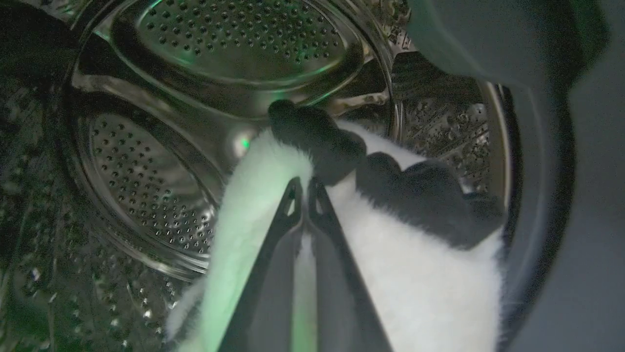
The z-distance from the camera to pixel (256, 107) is 14.3 inches.
